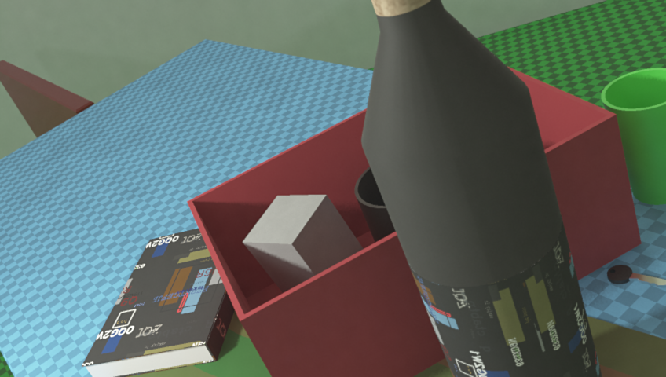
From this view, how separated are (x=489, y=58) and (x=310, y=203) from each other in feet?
0.859

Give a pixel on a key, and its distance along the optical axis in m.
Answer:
(627, 275), 0.571 m

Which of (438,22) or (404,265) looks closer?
(438,22)

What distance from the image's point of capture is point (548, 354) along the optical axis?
0.414 metres

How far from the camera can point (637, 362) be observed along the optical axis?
1.655 ft

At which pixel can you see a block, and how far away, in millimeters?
[300,239], 570 millimeters

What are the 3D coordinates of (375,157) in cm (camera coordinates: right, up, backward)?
(2.1, 1.5, -37.2)

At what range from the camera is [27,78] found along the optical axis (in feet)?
6.575

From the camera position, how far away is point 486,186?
0.356 m

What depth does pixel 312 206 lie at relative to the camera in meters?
0.589

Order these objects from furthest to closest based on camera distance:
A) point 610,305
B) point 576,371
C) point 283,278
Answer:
point 283,278 > point 610,305 > point 576,371

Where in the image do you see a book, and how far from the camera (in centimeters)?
(165,312), 71.5 centimeters

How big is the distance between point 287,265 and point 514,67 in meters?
2.382

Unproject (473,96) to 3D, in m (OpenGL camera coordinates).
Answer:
(0.065, 0.042, -0.347)

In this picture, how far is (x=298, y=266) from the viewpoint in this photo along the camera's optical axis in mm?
584

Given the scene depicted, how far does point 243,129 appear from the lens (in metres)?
1.074

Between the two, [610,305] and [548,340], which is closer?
[548,340]

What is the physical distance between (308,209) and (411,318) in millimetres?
117

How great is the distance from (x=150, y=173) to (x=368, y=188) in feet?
1.563

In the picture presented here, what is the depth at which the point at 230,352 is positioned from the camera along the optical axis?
667 millimetres
